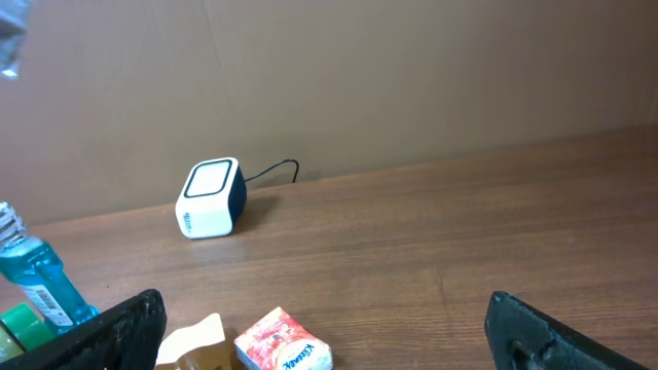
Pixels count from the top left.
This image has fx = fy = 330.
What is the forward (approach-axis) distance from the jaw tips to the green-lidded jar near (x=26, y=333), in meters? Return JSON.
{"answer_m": 0.162}
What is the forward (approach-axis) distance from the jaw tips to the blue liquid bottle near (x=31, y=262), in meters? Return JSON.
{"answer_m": 0.175}
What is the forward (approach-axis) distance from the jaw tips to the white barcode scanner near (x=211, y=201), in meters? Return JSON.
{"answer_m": 0.374}
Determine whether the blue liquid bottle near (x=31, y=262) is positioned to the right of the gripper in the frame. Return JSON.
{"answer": false}
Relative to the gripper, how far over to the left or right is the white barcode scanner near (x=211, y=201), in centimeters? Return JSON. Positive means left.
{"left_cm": 17.5}
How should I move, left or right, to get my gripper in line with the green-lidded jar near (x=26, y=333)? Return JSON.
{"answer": "left"}
